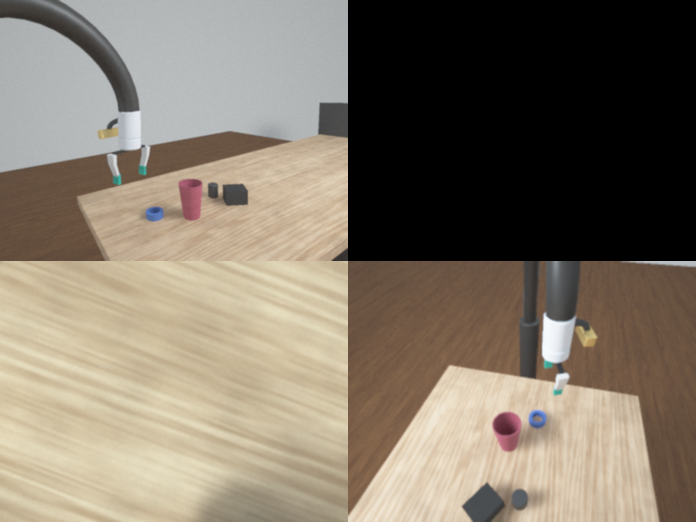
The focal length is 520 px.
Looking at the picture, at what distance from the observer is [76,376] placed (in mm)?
229

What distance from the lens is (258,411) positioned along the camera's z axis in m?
0.23

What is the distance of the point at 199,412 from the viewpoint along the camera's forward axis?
0.23 m

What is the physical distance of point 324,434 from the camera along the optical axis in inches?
9.31

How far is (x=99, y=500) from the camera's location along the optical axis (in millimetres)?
234
